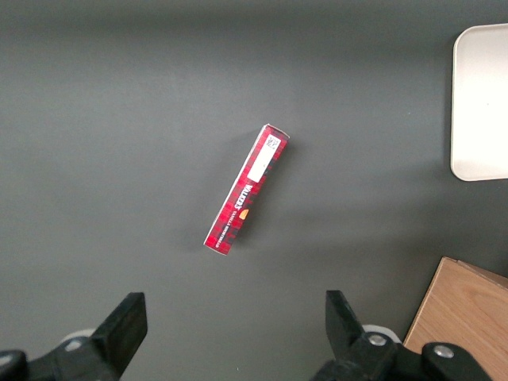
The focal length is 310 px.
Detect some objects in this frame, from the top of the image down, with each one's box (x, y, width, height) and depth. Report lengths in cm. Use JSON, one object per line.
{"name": "white tray", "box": [451, 24, 57, 157], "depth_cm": 54.8}
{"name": "red plaid box", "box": [204, 125, 85, 130], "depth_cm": 45.8}
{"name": "wooden block", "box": [404, 257, 104, 124], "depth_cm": 50.2}

